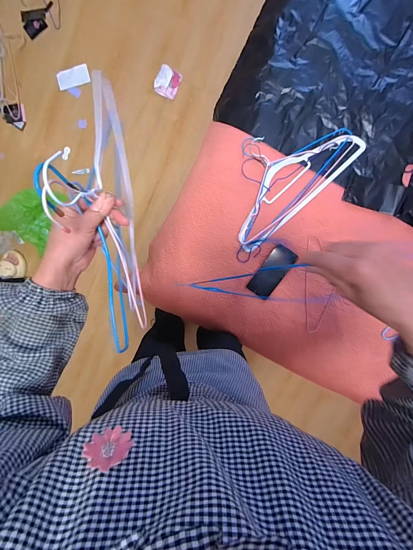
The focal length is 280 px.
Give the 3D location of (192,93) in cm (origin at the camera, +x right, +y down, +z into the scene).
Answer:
(-6.1, -81.5, 123.3)

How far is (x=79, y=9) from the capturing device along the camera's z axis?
3.997 ft

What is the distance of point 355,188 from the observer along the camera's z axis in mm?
745

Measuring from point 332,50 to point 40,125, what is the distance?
129.7cm

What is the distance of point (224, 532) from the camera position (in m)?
0.16

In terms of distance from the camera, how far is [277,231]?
777 millimetres

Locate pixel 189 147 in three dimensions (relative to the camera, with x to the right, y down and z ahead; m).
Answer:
(-0.074, -0.571, 1.229)

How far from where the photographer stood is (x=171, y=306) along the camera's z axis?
887 mm

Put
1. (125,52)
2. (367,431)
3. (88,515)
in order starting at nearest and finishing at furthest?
(88,515) < (367,431) < (125,52)

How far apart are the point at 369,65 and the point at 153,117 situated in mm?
876

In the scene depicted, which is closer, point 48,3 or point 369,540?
point 369,540

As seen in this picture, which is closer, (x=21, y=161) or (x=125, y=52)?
(x=125, y=52)

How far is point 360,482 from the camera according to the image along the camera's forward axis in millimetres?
239

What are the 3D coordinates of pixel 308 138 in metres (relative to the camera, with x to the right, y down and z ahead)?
(0.275, -0.368, 0.739)

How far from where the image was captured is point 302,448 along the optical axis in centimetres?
24.6

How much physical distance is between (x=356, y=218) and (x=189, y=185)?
0.48 m

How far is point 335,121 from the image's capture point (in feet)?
2.40

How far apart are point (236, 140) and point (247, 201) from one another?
0.17 m

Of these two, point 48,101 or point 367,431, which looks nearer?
point 367,431

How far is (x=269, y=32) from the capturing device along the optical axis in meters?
0.72

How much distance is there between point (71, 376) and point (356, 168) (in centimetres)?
159.2

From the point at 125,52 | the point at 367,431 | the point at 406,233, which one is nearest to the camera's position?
the point at 367,431

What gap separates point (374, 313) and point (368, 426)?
0.18 meters
